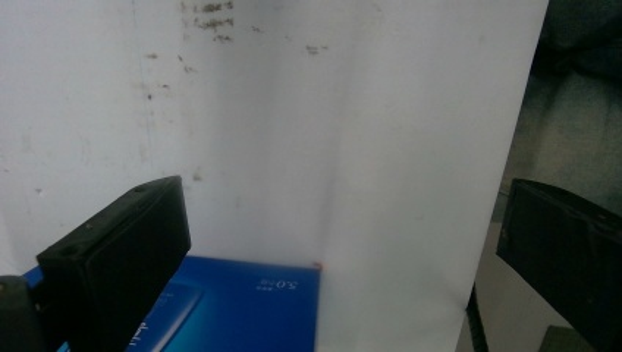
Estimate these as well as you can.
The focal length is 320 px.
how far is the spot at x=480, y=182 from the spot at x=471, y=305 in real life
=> about 13.0 centimetres
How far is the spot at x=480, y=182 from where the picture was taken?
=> about 26.1 centimetres
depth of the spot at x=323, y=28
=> about 23.4 centimetres
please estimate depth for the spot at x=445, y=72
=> about 23.7 centimetres
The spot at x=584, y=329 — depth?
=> about 6.8 centimetres
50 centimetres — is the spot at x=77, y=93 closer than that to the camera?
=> yes
